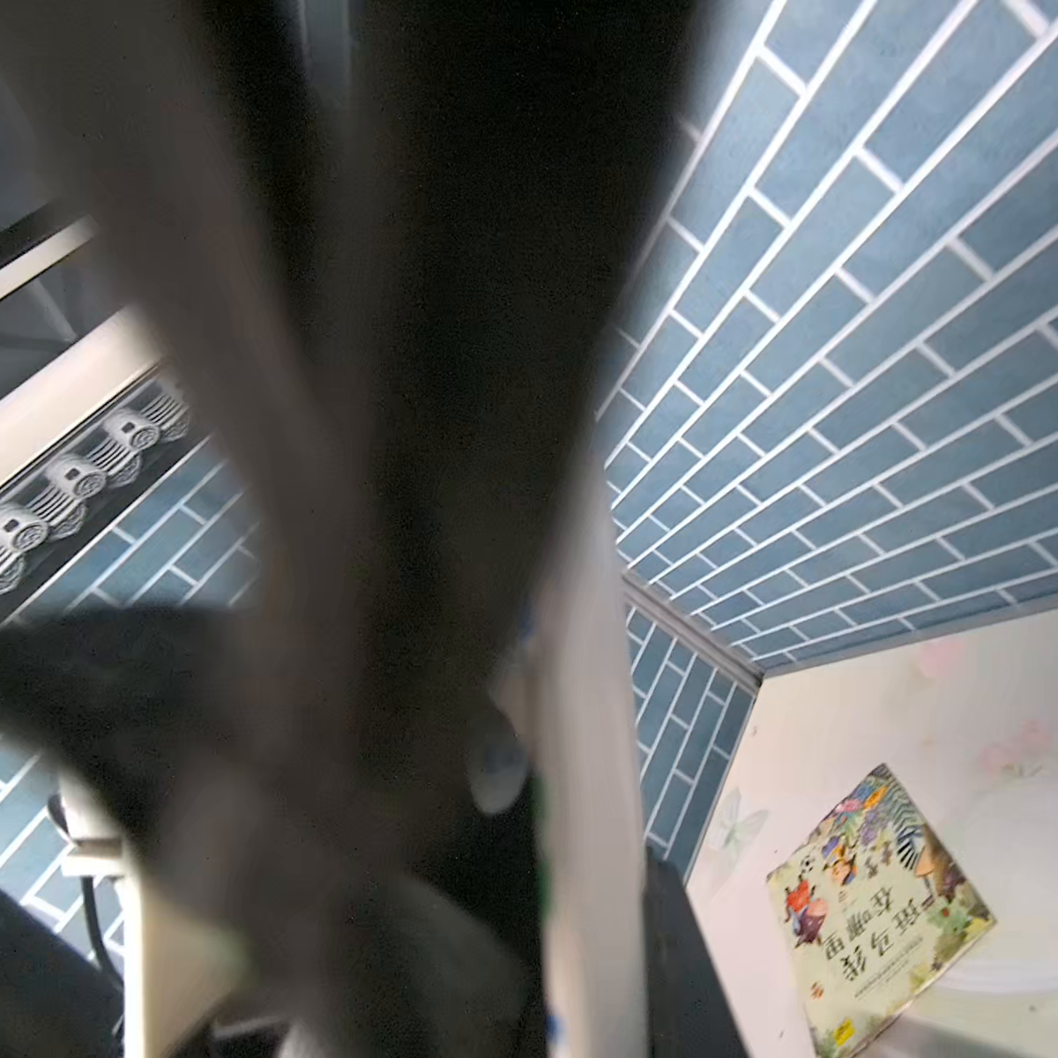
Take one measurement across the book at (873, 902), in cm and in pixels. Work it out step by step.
Physical size ~ 17.7 cm
Edges: (794, 977), (940, 841)
Apparent size = sqrt((940 - 794)**2 + (977 - 841)**2) = 200 px
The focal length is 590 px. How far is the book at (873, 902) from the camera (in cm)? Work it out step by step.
Distance = focal length * physical size / apparent size = 590 * 17.7 / 200 = 52.2 cm
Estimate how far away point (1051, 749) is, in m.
0.457
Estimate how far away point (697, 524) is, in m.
0.745
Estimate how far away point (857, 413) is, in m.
0.510
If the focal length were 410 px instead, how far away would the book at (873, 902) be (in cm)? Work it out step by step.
Distance = focal length * physical size / apparent size = 410 * 17.7 / 200 = 36.3 cm
